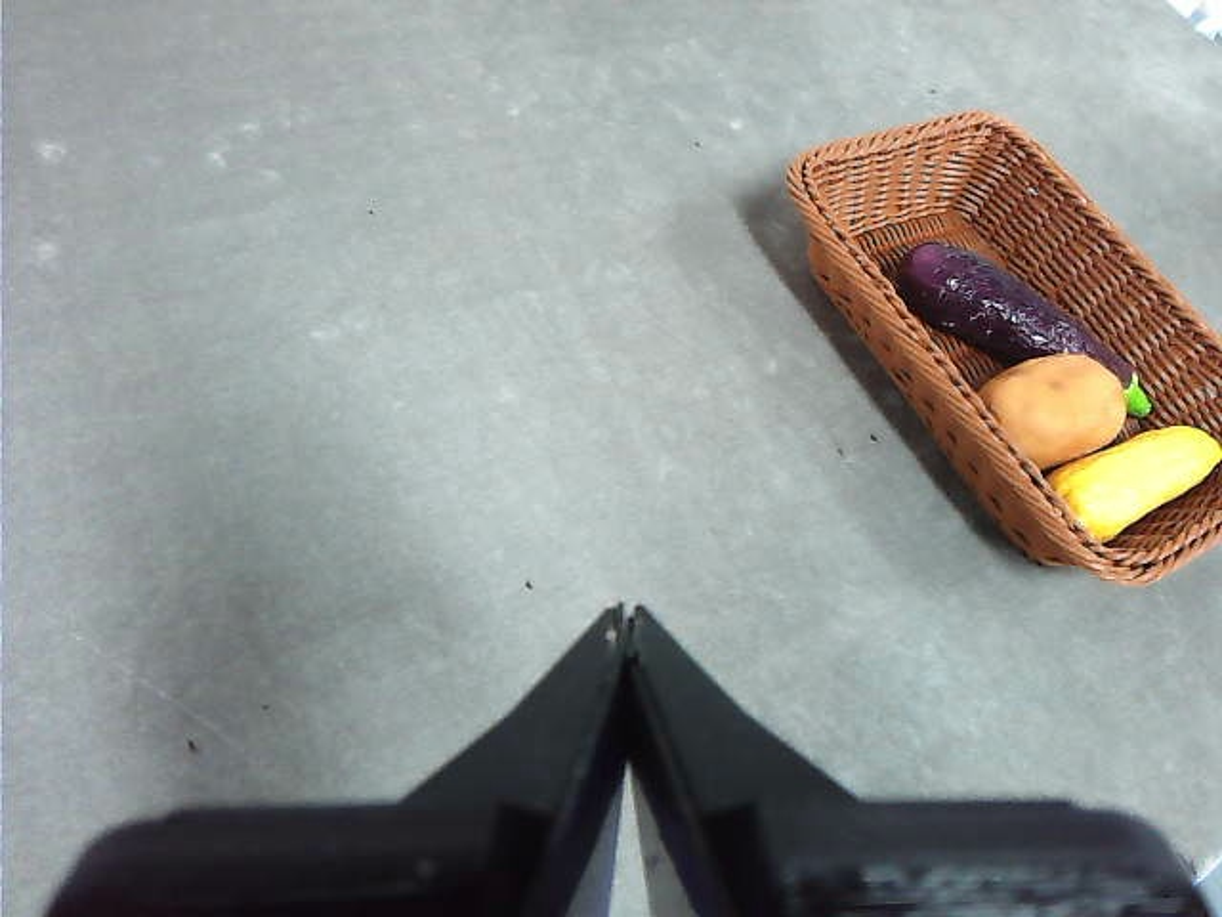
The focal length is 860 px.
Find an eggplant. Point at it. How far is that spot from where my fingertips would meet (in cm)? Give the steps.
Where the fingertips would meet: at (625, 635), depth: about 13.3 cm
Eggplant: at (974, 300), depth: about 49.3 cm
Ahead = object depth - fingertip depth = 49.3 - 13.3 = 36.0 cm
Right of the fingertips: about 19.8 cm
Down from the fingertips: about -11.7 cm
Distance = sqrt(ahead^2 + right^2 + down^2) = sqrt(36.0^2 + 19.8^2 + (-11.7)^2) = 42.7 cm
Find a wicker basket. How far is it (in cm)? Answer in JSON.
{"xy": [965, 180], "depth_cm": 57.4}
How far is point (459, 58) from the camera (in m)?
0.584
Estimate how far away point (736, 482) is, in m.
0.451
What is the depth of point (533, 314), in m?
0.482
